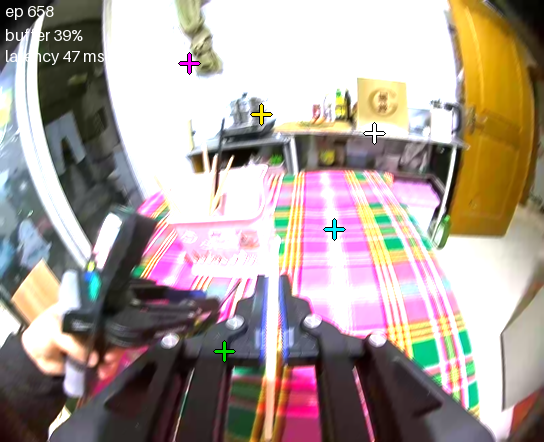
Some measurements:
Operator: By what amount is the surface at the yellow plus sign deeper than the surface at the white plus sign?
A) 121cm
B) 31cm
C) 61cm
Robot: B) 31cm
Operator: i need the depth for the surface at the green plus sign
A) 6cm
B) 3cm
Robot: A) 6cm
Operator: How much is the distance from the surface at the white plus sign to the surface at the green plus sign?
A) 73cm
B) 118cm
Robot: B) 118cm
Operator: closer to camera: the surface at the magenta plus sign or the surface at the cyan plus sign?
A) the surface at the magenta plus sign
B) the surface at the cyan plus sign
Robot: B) the surface at the cyan plus sign
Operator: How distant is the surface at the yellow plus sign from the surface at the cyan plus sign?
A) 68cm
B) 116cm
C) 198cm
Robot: B) 116cm
